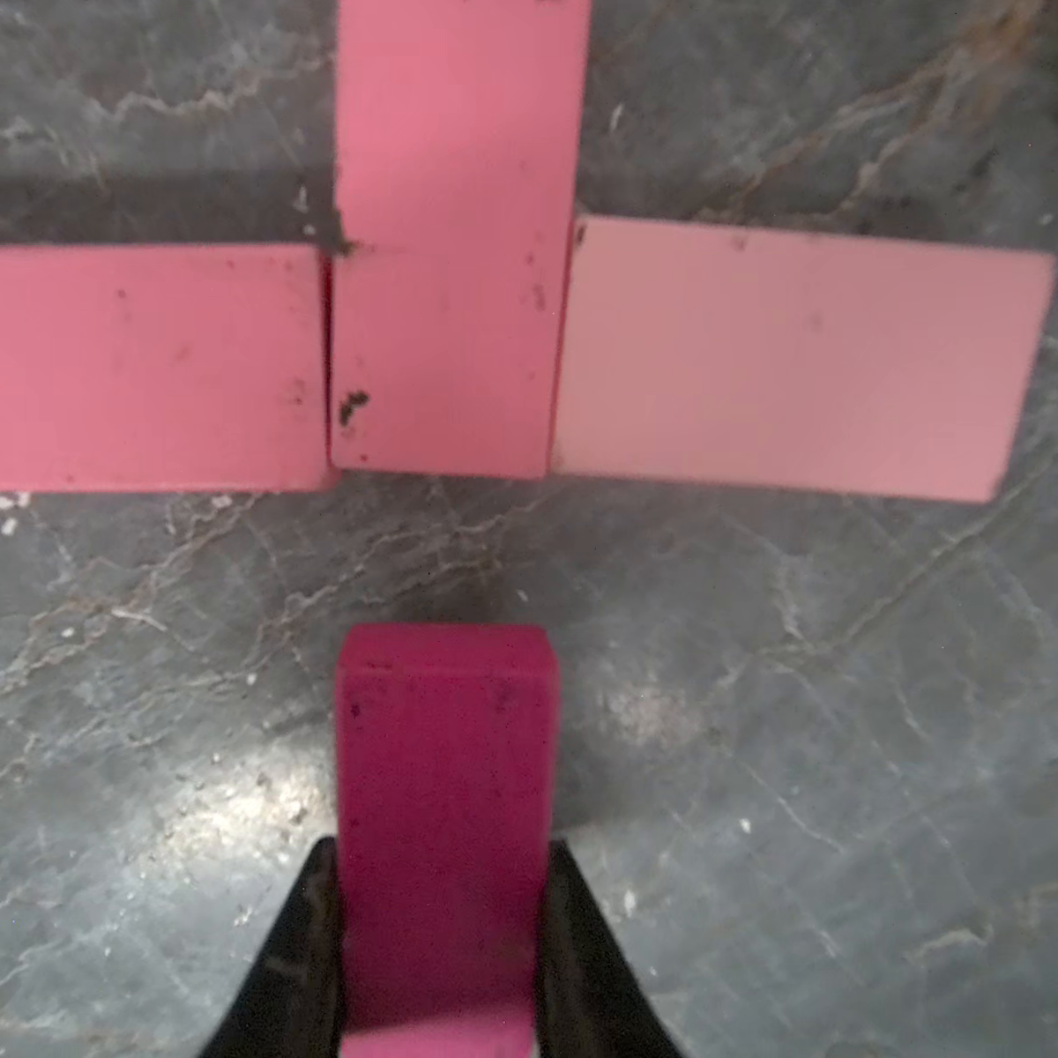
the lengthwise pink block at (772, 358) major axis length (cm)	6.0
